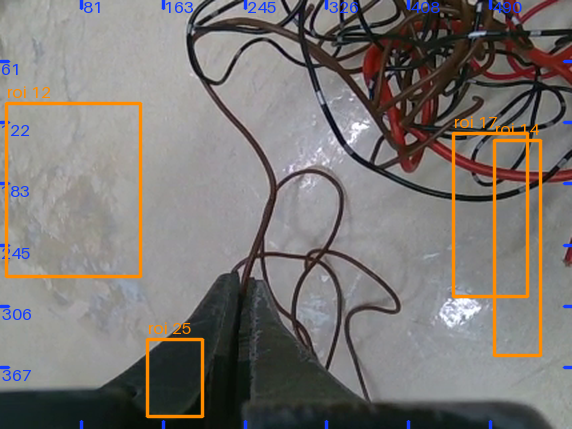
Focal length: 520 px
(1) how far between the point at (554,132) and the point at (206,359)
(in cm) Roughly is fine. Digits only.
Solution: 17
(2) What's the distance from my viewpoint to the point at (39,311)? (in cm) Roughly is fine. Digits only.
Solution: 32
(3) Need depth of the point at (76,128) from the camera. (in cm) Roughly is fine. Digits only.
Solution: 28
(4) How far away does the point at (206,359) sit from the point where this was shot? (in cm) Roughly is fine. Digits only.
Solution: 9
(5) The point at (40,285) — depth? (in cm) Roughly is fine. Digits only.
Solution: 31
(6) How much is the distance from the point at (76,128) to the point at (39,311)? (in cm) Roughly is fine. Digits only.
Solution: 12
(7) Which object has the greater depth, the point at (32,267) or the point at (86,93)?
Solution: point at (32,267)
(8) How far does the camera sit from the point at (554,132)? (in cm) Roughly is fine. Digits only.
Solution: 19
